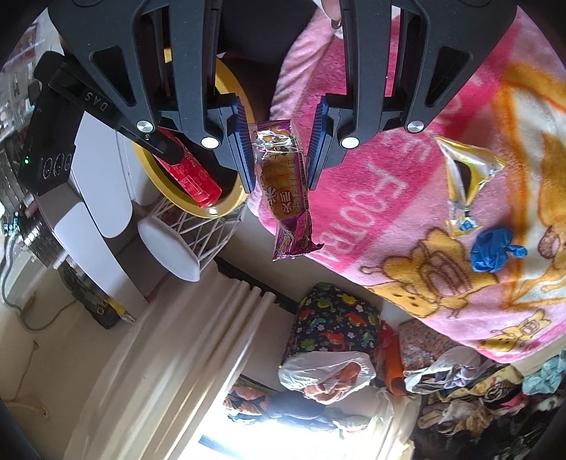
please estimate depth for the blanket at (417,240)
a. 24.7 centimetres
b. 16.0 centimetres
a
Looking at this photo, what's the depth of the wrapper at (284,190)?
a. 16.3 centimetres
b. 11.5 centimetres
b
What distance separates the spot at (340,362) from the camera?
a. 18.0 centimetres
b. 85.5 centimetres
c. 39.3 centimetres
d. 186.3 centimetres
b
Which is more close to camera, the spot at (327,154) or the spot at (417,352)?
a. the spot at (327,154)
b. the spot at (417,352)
a
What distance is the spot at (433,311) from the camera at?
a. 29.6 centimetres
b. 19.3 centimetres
a
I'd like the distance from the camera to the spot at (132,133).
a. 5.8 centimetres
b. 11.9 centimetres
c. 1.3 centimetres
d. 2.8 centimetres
b
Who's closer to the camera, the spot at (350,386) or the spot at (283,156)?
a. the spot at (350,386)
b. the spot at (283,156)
b
